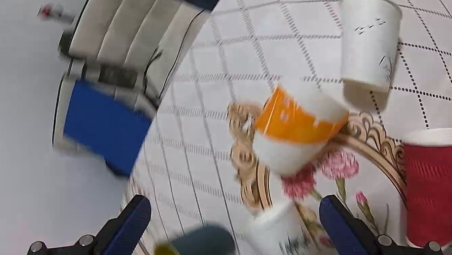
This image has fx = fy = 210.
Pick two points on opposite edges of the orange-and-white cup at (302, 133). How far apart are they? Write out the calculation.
True span ≈ 7.1 cm
Edge pixels: (265, 102), (323, 151)
Apparent span = √((323 − 265)² + (151 − 102)²) = 76 px
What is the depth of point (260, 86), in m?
0.258
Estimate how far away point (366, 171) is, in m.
0.187
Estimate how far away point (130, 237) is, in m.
0.084
